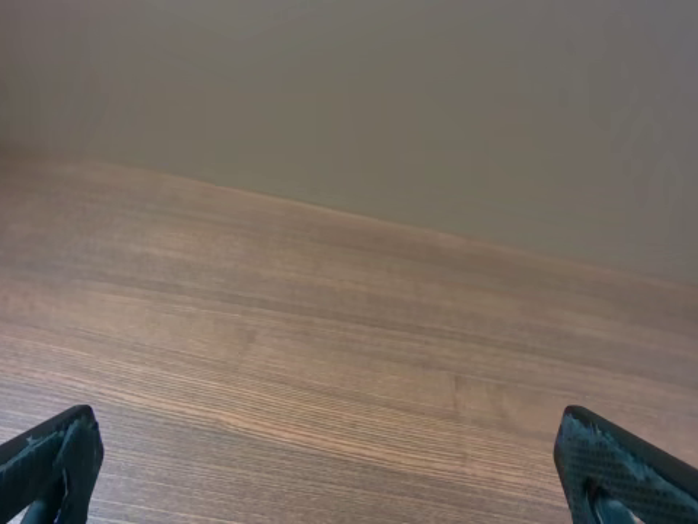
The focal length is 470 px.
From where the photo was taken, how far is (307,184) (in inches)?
23.85

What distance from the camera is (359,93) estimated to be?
1.796 feet

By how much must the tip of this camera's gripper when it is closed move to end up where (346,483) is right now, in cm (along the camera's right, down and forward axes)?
(0.3, 9.7, 18.2)

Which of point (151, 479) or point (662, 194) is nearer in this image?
point (151, 479)

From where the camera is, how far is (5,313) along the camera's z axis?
33.6cm

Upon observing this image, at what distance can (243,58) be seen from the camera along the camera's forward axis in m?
0.540

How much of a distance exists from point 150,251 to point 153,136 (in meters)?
0.216

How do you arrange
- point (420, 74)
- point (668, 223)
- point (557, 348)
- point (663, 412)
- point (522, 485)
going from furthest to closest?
point (668, 223), point (420, 74), point (557, 348), point (663, 412), point (522, 485)

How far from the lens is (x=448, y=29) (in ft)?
1.663

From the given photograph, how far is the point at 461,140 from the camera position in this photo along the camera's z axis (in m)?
0.564

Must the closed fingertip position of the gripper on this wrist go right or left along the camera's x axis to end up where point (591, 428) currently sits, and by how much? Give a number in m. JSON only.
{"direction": "right", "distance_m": 0.048}

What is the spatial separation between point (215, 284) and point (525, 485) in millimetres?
289

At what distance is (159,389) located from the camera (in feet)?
1.011

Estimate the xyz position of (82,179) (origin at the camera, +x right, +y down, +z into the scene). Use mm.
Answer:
(-318, -98, 547)

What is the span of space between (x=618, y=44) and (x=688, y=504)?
56.2 cm

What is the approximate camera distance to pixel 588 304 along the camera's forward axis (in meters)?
0.530

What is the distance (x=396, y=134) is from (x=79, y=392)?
1.399 feet

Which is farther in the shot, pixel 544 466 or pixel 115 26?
pixel 115 26

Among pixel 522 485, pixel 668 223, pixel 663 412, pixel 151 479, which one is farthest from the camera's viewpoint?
pixel 668 223

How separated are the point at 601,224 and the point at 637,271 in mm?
91

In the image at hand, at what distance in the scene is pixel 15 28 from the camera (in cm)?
54.4

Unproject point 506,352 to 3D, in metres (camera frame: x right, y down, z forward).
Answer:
(0.139, 0.080, 0.421)

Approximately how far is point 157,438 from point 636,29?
22.76 inches

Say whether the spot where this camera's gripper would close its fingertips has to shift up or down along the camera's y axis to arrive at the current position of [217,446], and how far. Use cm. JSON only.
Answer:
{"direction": "down", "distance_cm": 7.7}

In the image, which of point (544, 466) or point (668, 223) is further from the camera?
point (668, 223)

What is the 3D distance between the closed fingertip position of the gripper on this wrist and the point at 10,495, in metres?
0.054

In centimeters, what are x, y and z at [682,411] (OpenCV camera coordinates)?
(28.0, 12.5, 40.2)
